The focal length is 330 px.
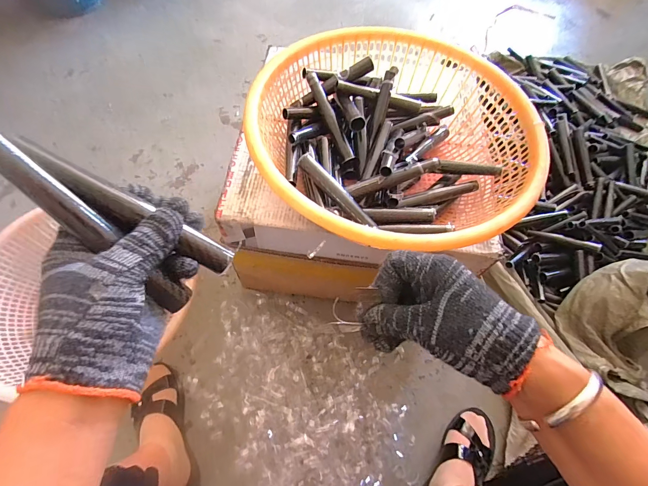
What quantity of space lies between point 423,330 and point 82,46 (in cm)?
140.2

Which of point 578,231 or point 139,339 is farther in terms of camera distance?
point 578,231

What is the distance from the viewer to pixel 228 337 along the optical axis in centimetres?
67.9

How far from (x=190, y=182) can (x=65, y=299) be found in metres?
0.74

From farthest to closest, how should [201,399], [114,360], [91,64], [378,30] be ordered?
[91,64] → [201,399] → [378,30] → [114,360]

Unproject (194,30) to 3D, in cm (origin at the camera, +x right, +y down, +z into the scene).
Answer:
(-46.1, -75.5, 115.6)

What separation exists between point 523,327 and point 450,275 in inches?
2.20

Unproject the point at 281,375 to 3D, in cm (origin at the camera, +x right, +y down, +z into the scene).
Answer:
(-8.1, 25.2, 61.8)

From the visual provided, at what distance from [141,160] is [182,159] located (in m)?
0.11

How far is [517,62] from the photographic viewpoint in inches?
43.11

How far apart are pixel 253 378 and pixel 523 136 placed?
2.002ft

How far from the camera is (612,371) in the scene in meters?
0.62

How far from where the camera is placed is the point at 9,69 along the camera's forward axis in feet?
3.29

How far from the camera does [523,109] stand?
47.0 centimetres

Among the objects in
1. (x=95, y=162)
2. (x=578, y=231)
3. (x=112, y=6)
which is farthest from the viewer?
(x=112, y=6)

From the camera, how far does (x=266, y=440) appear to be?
1.865 ft

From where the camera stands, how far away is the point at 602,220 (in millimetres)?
818

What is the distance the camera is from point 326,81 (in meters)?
0.52

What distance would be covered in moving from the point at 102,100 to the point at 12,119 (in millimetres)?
230

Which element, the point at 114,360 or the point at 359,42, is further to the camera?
the point at 359,42

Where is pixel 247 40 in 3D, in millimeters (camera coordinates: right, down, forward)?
(-270, -715, 1150)

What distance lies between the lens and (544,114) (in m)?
0.93

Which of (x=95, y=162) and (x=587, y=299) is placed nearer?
(x=587, y=299)
